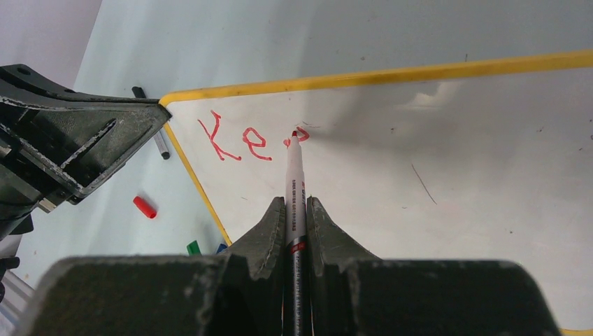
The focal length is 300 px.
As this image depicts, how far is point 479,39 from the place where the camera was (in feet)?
0.971

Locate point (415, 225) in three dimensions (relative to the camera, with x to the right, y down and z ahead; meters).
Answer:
(0.077, 0.037, 0.199)

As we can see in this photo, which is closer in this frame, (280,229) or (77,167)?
(280,229)

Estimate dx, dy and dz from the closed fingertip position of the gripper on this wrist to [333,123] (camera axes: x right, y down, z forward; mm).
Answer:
(20, -43, 22)

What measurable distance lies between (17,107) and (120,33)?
1.360 feet

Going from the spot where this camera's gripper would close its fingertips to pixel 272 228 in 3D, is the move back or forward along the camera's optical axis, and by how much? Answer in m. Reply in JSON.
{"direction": "back", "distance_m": 0.049}

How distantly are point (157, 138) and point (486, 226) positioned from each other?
16.59 inches

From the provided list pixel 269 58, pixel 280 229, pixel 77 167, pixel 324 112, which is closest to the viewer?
pixel 280 229

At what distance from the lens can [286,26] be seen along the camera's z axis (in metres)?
0.390

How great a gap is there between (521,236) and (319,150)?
13.0cm

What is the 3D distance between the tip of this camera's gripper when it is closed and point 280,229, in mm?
50

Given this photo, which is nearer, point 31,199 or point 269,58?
point 31,199

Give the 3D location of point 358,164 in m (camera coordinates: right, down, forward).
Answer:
(0.036, -0.003, 0.184)

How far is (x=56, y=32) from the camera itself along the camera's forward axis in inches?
22.15

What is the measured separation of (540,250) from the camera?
0.583 ft

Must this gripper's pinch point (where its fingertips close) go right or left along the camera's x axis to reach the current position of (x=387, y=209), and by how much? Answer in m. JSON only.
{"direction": "right", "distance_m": 0.059}

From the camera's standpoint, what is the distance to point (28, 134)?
19.8 cm

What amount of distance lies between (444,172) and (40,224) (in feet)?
2.164

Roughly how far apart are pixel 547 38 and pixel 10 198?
17.83 inches

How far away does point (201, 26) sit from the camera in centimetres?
45.2

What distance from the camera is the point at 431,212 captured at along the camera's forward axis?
0.617ft

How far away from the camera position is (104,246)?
1.504 feet

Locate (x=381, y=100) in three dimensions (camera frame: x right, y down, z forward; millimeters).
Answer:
(43, -35, 155)

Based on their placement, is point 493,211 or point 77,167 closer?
point 493,211

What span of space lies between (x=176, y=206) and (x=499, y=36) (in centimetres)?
42.4

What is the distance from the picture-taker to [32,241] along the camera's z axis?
1.747 feet

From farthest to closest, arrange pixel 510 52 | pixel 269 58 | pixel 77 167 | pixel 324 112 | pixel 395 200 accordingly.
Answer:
1. pixel 269 58
2. pixel 510 52
3. pixel 77 167
4. pixel 395 200
5. pixel 324 112
